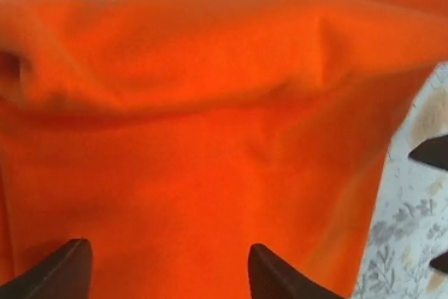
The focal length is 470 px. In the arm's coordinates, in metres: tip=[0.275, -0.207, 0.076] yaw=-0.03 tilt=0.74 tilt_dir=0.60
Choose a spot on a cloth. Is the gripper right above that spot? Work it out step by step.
Cloth: pixel (159, 127)
Going straight down, the gripper lands at: (124, 219)
Gap right in the image: about 0.014 m
Gap up in the image: about 0.031 m
Image right, in the arm's axes = (cos(yaw), sin(yaw)) = (cos(-0.03), sin(-0.03)) = (1.000, -0.030)
Image up, in the arm's axes = (-sin(yaw), cos(yaw)) = (0.030, 1.000)
Move = gap right * image right + gap up * image up = 0.014 * (1.000, -0.030) + 0.031 * (0.030, 1.000) = (0.015, 0.031) m
Target = tip + move = (0.275, -0.207) + (0.015, 0.031) = (0.290, -0.176) m
Distance to move = sqrt(0.015^2 + 0.031^2) = 0.034 m
Lined up (within 0.02 m)? 0.034 >= 0.02, so no
